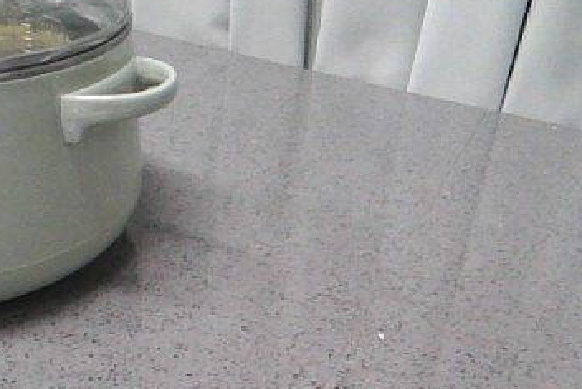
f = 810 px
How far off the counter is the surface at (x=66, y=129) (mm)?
Approximately 106 mm

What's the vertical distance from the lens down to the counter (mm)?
Approximately 267 mm

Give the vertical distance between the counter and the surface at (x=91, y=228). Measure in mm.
Approximately 42 mm

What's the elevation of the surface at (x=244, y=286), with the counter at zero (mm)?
Approximately 0 mm

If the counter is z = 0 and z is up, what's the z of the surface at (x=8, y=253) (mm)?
Approximately 46 mm

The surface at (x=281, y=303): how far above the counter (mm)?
Approximately 0 mm

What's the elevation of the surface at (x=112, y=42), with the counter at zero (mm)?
Approximately 136 mm

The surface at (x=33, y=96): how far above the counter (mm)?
Approximately 124 mm

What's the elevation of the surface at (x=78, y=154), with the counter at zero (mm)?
Approximately 90 mm

